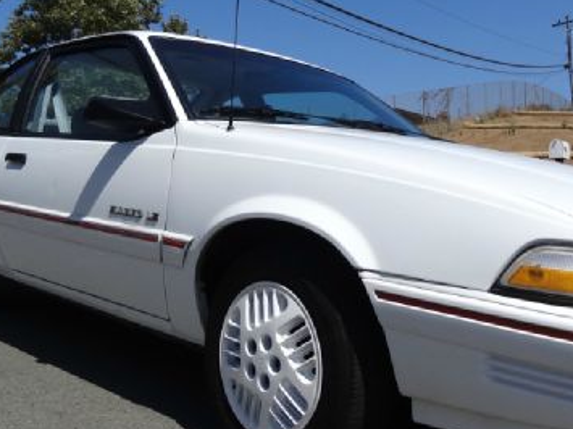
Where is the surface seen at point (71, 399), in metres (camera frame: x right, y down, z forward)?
(-0.85, 0.73, 3.05)

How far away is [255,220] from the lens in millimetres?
2415

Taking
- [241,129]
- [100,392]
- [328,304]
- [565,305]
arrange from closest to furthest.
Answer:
[565,305] < [328,304] < [241,129] < [100,392]

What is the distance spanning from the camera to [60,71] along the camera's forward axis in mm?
3790

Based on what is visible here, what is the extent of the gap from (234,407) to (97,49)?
6.10 feet

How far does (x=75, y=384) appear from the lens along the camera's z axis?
10.6ft

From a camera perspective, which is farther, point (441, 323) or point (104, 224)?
point (104, 224)

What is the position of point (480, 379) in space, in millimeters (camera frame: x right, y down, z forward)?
(498, 426, 1890)

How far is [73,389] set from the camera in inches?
125

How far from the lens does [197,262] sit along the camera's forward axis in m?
2.58

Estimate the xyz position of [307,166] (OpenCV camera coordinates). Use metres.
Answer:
(0.07, -0.15, 2.32)

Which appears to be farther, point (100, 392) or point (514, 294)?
point (100, 392)

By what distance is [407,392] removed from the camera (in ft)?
6.74

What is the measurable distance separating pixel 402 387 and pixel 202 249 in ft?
2.81

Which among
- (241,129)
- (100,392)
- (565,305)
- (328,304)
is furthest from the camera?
(100,392)

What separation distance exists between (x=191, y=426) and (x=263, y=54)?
1759 millimetres

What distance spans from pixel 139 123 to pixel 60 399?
115 cm

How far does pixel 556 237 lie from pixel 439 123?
26050 millimetres

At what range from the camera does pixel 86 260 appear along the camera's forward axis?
3112 millimetres

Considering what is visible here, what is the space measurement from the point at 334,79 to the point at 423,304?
2014 mm

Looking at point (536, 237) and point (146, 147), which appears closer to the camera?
point (536, 237)

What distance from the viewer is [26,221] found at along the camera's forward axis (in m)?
3.47

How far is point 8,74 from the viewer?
168 inches
